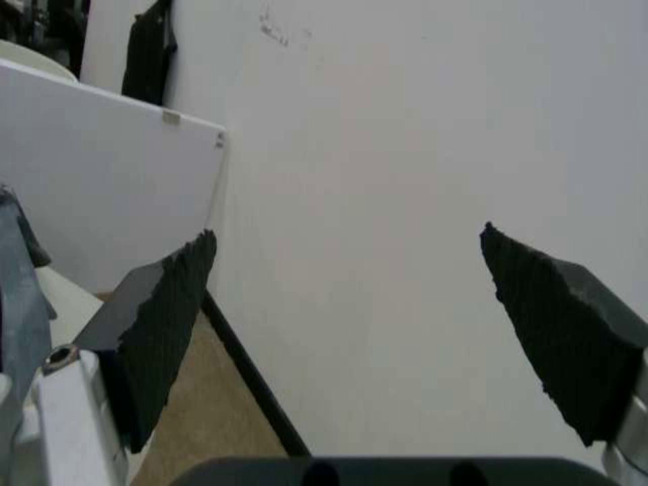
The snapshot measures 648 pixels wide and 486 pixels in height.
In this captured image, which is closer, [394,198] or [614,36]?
[614,36]

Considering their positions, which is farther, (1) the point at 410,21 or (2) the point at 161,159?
(2) the point at 161,159

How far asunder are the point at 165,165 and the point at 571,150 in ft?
2.823

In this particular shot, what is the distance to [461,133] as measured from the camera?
573mm

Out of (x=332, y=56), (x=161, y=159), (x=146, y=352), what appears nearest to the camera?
(x=146, y=352)

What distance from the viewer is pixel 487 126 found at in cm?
54.8

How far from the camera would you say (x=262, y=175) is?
2.887 ft

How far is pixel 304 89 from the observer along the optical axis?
0.782 m

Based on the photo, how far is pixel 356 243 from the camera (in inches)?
27.98

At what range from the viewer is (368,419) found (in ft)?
2.315

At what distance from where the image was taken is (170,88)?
1.150 meters

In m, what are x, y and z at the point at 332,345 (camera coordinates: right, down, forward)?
(0.017, 0.176, 0.757)

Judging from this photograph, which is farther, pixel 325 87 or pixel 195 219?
pixel 195 219

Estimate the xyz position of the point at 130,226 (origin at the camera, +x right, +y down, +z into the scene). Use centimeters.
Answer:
(-50.2, -3.1, 85.1)

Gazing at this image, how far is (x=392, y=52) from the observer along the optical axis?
2.117ft

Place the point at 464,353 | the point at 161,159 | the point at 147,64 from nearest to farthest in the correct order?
the point at 464,353 < the point at 161,159 < the point at 147,64

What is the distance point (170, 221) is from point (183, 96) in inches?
14.36

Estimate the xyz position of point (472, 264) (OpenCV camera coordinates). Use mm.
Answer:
(255, 29, 570)

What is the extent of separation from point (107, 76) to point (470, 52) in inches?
63.48

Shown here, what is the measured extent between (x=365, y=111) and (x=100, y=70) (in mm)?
1507

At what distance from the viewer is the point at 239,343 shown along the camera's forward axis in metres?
0.957

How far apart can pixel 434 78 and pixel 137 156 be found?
0.681 meters

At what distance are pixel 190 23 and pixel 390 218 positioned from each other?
2.812 feet
